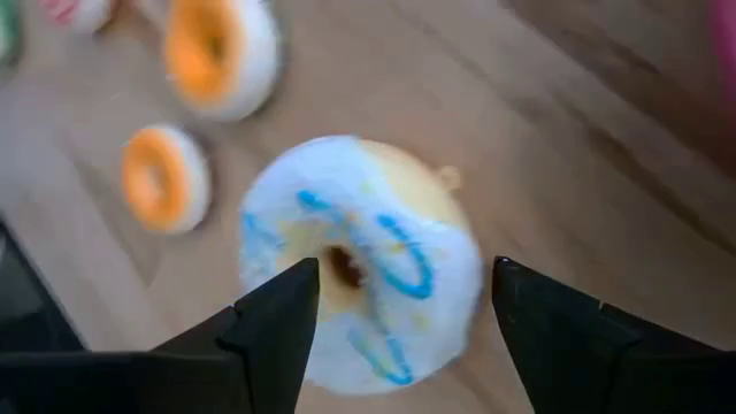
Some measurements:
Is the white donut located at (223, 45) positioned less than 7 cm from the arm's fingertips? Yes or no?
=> No.
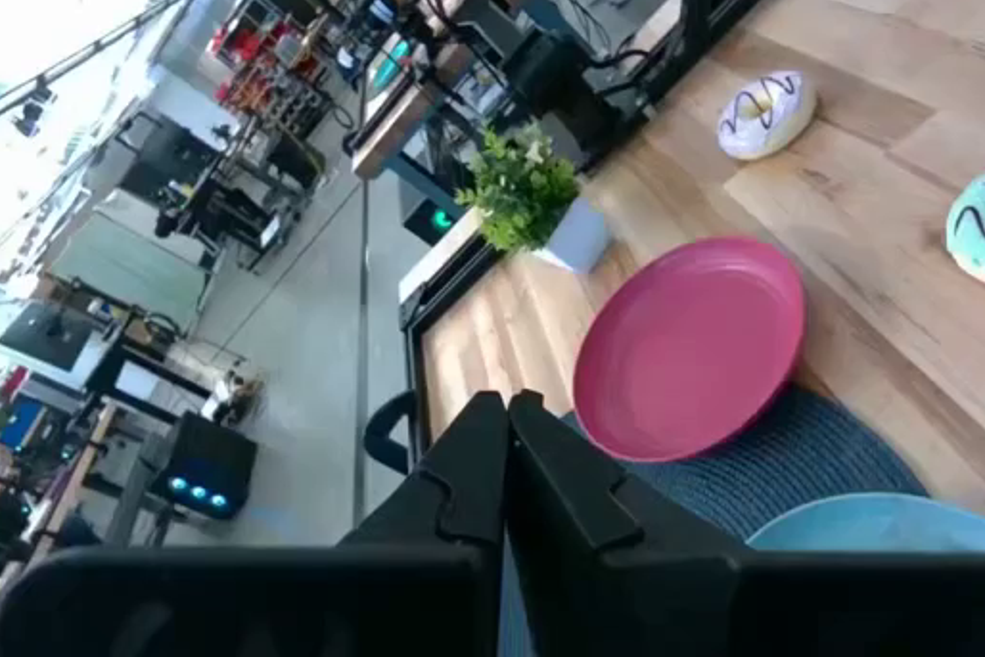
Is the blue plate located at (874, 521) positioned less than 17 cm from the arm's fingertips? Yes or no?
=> No.
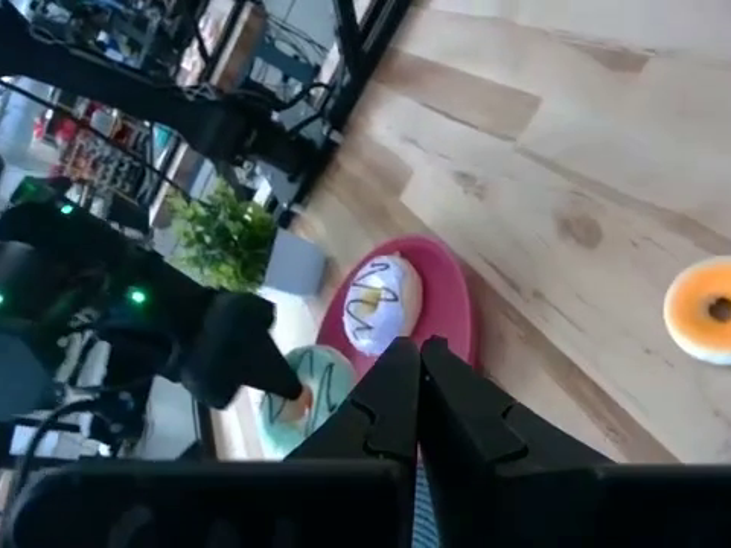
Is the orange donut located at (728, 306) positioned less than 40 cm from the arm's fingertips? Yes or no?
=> Yes.
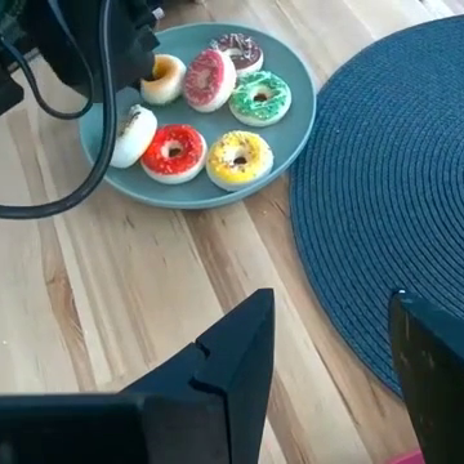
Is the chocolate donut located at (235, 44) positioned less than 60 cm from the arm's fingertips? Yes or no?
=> Yes.
